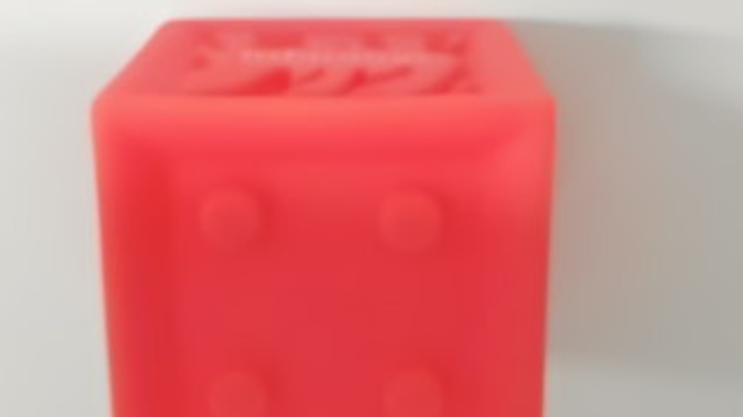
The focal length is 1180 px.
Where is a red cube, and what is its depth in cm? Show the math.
Location: (327, 189)
Edge pixels: (105, 263), (546, 263)
Size in the image = 546 - 105 = 441 px
Actual size ~ 5.3 cm
Distance = focal length * actual size / size in the image = 1180 * 5.3 / 441 = 14.2 cm
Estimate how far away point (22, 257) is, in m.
0.192
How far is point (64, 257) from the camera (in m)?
0.192
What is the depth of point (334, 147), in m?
0.139
